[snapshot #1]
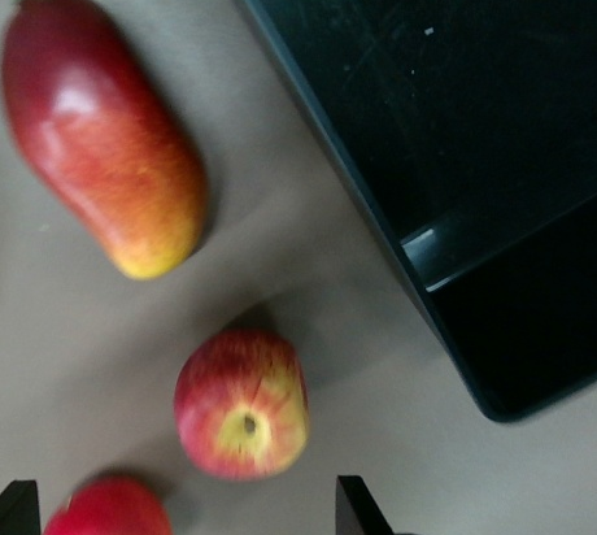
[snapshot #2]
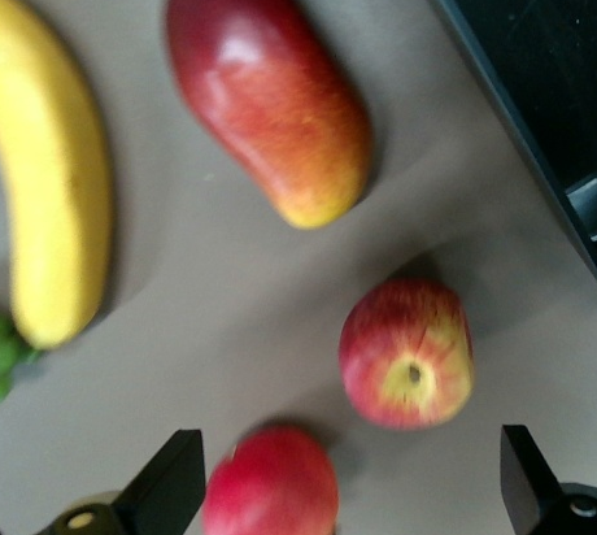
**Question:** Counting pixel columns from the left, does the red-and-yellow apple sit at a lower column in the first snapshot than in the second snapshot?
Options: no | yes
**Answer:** yes

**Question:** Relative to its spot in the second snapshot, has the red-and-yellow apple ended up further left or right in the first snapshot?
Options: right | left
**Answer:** left

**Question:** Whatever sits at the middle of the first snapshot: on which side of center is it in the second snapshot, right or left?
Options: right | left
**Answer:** right

